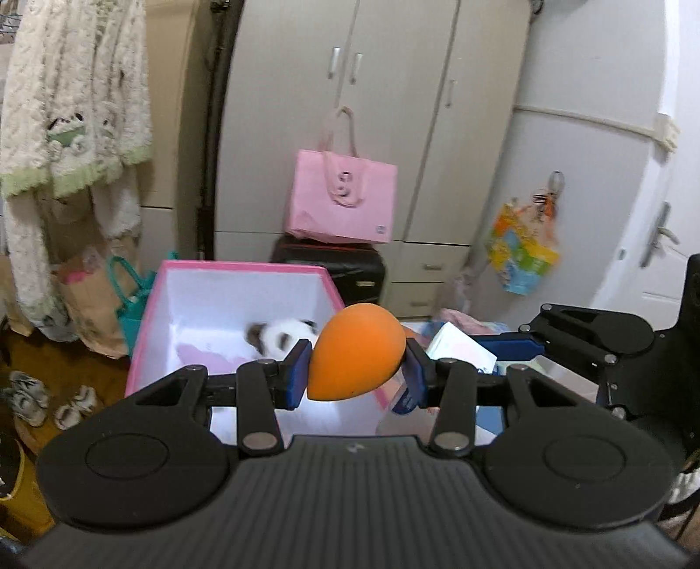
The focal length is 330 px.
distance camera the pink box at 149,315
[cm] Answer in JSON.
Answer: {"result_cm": 26.5}
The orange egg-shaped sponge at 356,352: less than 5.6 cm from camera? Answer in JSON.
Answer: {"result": false}
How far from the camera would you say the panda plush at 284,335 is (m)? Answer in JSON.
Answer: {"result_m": 0.340}
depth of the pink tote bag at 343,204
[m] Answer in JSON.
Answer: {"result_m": 0.955}
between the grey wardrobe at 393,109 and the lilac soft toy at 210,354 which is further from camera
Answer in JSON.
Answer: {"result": "grey wardrobe"}
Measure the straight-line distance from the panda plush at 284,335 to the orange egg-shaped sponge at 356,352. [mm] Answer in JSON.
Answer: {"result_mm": 226}
